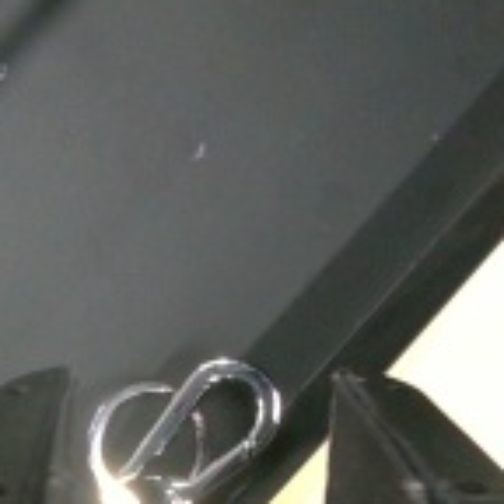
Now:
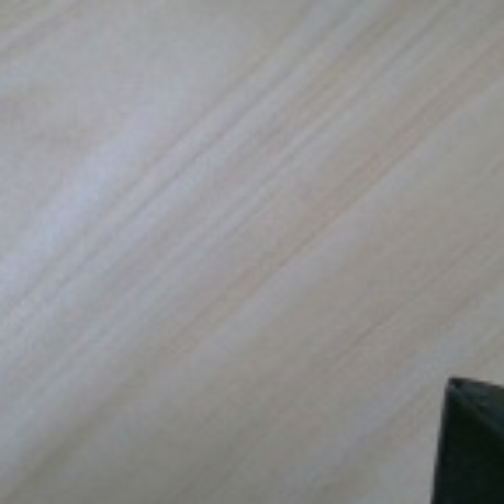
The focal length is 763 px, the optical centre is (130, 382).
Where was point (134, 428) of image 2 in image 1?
out of view
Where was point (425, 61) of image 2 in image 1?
out of view
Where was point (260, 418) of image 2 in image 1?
out of view
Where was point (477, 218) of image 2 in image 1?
out of view
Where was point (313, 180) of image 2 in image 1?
out of view
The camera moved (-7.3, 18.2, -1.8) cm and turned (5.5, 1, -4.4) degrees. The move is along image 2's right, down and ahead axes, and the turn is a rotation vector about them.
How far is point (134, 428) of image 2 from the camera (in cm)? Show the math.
In image 1: out of view, so can't triangulate
Depth ~ 16.5 cm
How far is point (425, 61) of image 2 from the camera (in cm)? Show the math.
In image 1: out of view, so can't triangulate
Depth ~ 18.4 cm
